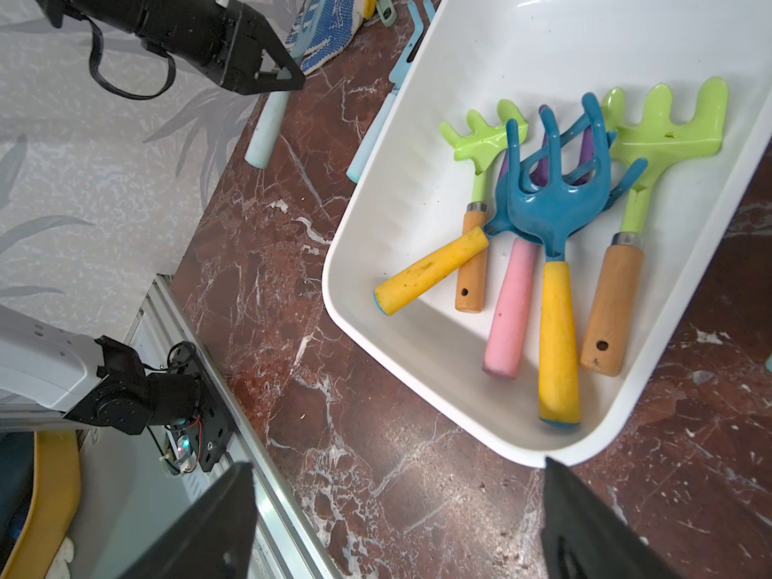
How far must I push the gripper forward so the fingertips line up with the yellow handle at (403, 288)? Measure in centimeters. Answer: 19.2cm
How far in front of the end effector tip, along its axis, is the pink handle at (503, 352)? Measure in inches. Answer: 5.8in
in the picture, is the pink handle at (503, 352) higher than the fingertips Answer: Yes
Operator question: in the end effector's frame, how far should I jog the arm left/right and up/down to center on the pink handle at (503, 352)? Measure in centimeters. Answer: 7.8cm right, then 7.8cm down
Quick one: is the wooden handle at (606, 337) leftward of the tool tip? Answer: No
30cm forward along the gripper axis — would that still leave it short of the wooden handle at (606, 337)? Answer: No
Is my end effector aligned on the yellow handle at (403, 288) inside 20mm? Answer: No
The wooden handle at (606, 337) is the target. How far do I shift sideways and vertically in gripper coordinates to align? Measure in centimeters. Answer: 13.3cm right, then 4.8cm down
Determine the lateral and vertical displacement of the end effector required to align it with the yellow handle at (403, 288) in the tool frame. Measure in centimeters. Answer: 0.6cm right, then 5.3cm down
